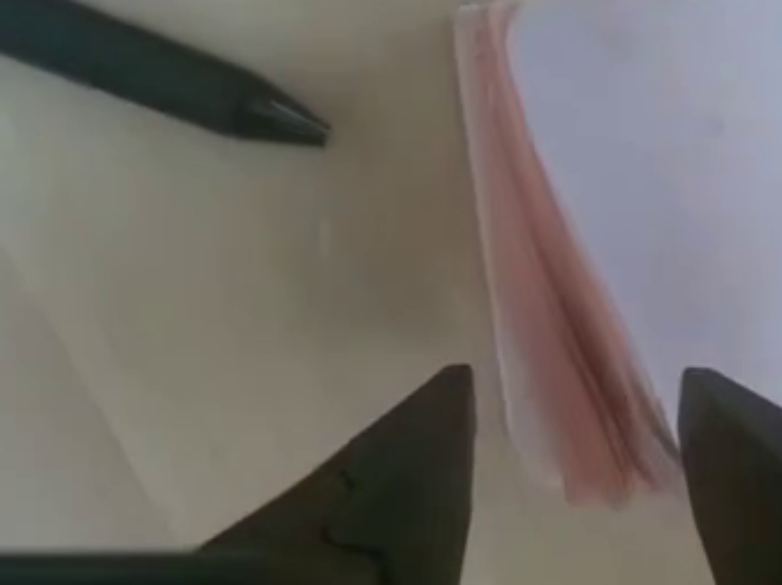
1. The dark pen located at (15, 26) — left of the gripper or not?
yes
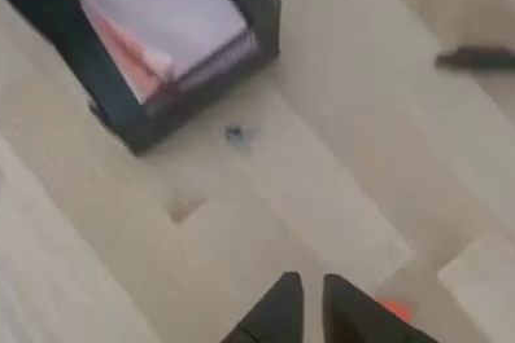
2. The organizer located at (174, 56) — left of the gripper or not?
yes
